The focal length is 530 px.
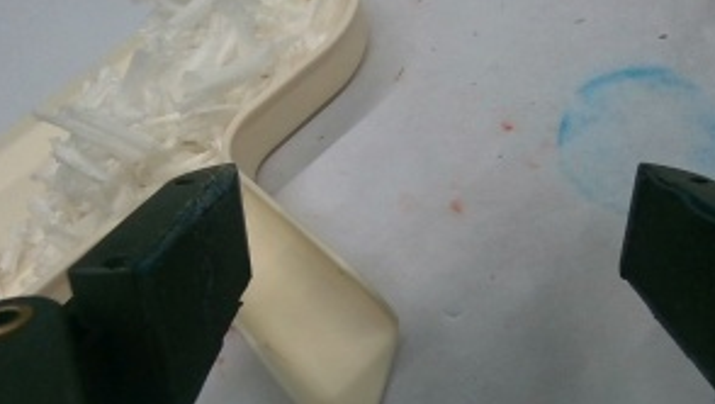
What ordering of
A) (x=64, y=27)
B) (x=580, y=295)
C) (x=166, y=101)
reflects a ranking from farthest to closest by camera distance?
(x=64, y=27) → (x=166, y=101) → (x=580, y=295)

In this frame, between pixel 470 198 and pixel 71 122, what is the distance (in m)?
0.107

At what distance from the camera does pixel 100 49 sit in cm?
23.2

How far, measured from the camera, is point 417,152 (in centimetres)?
15.4

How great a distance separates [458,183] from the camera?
0.144m

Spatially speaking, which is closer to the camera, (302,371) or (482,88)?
(302,371)

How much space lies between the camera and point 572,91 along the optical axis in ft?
0.488

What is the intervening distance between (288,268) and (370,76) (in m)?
0.071

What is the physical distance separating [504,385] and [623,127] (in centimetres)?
7.7

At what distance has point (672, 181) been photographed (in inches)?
3.37

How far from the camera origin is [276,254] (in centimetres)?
14.8

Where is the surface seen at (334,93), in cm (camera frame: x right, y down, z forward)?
(-0.7, -3.4, 17.3)

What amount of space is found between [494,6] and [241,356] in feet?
0.445

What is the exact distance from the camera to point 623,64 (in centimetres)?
14.8

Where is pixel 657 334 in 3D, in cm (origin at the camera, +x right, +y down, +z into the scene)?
(6.6, 2.9, 10.8)

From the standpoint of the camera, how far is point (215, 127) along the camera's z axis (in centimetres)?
15.8

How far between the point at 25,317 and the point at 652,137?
139mm

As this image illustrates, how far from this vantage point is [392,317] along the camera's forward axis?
124 millimetres

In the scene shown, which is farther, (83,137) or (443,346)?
(83,137)

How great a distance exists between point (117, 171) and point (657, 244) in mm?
133

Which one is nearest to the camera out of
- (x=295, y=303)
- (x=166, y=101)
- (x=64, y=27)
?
(x=295, y=303)

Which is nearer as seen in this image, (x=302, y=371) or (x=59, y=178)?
(x=302, y=371)

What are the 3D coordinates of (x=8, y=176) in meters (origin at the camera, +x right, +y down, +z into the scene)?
(-0.125, -0.009, 0.203)
